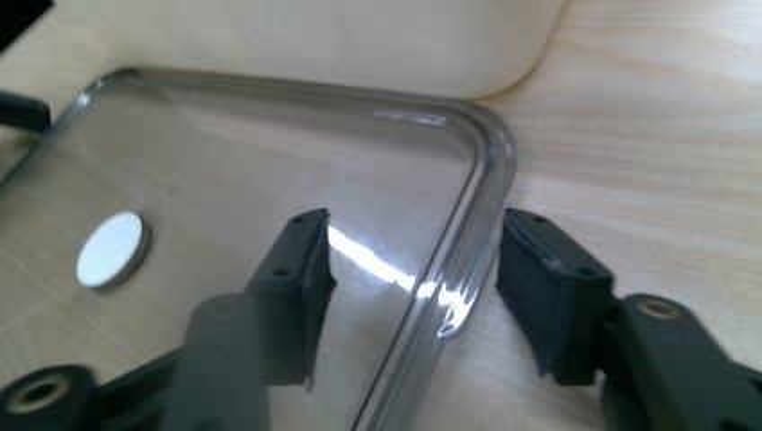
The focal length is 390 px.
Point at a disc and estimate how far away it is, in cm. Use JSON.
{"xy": [112, 248], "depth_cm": 16.8}
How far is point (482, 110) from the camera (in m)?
0.141
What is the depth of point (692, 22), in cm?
12.9
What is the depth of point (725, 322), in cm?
8.7
